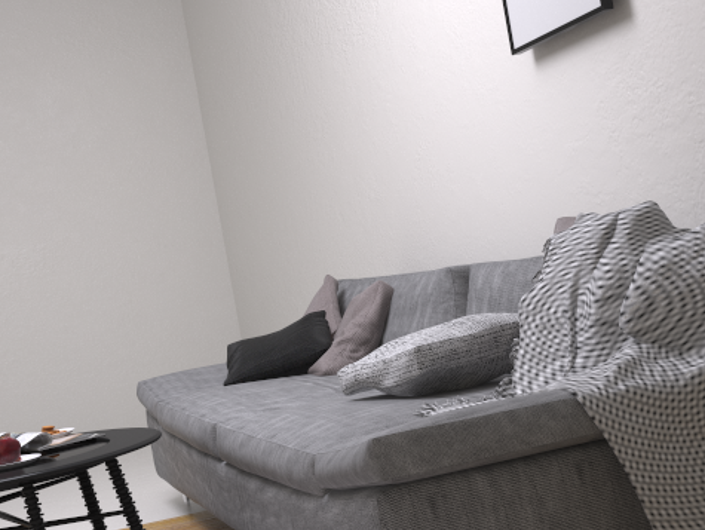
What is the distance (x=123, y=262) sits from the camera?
847 centimetres

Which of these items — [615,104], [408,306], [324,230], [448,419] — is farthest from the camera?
[324,230]

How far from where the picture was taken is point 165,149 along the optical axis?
28.2 ft

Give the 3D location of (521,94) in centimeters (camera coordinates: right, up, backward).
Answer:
(52, 53, -418)

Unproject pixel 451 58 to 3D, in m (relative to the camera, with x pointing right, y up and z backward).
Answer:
(0.34, 0.72, -4.64)

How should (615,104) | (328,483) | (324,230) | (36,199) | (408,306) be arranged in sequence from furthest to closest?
(36,199) → (324,230) → (408,306) → (615,104) → (328,483)

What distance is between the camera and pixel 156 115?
8.58 m

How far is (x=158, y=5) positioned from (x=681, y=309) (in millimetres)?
6528

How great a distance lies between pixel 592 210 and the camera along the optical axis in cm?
387

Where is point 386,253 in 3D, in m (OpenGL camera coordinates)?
(0.14, 0.05, -5.63)

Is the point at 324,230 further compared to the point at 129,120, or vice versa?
the point at 129,120

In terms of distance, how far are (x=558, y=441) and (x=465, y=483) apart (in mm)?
189

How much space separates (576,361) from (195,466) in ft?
5.74

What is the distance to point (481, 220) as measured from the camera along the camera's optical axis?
4.63 m

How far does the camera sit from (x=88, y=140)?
8446mm

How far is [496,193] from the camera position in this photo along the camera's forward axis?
4480 mm

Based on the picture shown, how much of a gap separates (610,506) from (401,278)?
2.12m

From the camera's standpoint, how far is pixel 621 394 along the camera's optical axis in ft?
8.22

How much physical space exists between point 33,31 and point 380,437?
6.61 meters

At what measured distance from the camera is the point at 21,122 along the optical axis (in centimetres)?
833

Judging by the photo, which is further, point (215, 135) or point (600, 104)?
point (215, 135)

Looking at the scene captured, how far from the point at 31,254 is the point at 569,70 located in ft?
17.0

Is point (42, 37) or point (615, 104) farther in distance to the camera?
point (42, 37)
